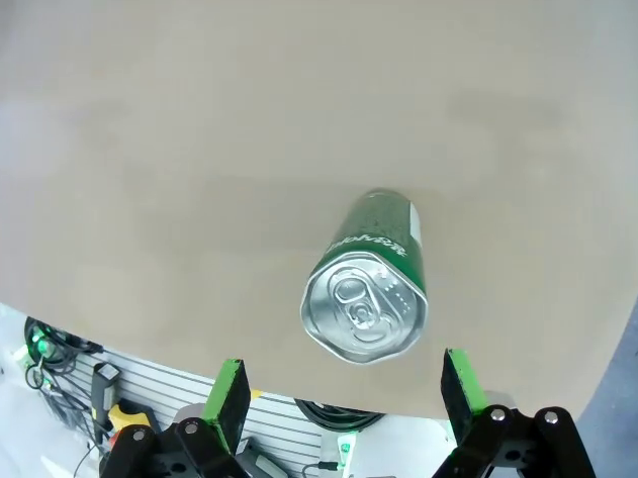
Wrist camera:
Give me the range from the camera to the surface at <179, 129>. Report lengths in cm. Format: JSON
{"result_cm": 27}
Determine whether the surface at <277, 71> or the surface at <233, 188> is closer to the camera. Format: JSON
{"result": "surface at <277, 71>"}
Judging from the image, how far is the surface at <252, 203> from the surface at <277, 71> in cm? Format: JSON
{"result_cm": 10}
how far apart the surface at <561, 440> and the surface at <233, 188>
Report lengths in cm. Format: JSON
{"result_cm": 26}
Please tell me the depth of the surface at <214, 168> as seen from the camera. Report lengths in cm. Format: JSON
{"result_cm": 27}
